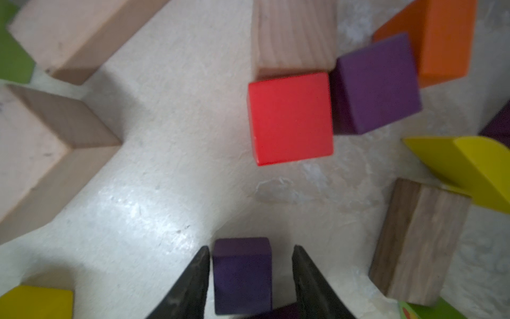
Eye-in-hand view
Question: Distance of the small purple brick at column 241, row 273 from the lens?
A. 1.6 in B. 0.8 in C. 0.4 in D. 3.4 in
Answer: D

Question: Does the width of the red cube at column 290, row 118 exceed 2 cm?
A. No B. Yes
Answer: B

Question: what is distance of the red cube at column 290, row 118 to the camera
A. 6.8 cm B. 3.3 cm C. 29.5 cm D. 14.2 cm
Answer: A

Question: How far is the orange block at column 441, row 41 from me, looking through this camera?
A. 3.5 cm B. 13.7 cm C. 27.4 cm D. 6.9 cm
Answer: D

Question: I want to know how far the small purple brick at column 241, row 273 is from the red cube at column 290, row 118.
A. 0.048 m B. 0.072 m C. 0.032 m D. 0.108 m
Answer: B

